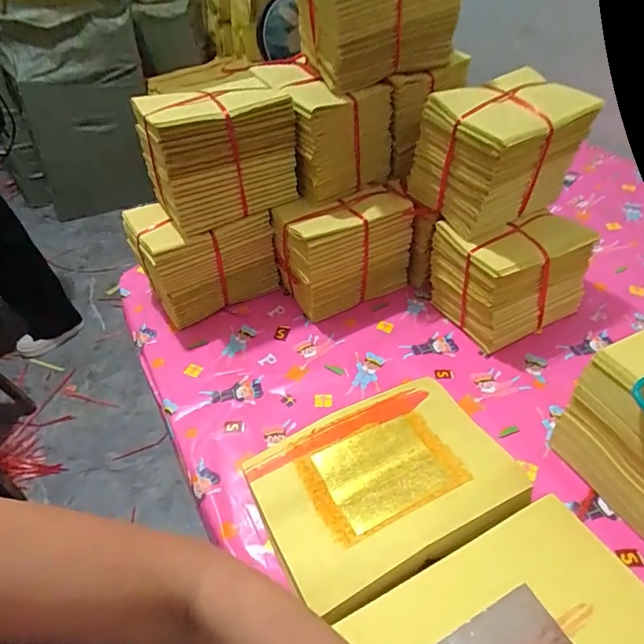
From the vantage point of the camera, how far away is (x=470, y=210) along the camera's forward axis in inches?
21.33

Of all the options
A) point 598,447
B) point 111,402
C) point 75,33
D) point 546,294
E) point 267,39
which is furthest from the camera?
point 75,33

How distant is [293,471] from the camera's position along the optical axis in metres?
0.452

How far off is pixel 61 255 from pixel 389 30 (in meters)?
2.094

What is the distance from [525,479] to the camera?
17.29 inches

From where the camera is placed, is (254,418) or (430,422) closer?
(430,422)

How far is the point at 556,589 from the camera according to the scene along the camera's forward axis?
0.378 meters

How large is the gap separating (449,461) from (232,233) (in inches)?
14.98

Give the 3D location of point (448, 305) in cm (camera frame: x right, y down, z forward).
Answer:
(17.2, -2.3, 64.4)

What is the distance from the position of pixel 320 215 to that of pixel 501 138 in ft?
0.755

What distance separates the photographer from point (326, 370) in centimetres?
59.1

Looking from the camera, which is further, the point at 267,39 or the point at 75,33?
the point at 75,33

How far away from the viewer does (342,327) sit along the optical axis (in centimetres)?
64.4

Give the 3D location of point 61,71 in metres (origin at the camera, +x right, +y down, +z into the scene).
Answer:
(-1.129, -1.085, 2.058)

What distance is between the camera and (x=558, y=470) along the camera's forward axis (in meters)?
0.488

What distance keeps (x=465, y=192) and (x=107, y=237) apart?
6.440 feet

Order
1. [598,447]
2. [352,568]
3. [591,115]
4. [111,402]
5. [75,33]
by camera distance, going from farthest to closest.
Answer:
[75,33]
[111,402]
[591,115]
[598,447]
[352,568]

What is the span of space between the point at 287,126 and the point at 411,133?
178mm

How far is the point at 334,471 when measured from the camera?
17.87 inches

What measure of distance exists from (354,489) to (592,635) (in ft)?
0.679

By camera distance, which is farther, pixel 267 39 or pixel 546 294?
pixel 267 39

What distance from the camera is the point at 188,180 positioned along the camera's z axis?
541 millimetres

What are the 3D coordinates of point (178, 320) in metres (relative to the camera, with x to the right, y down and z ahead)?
(-0.196, -0.003, 0.649)
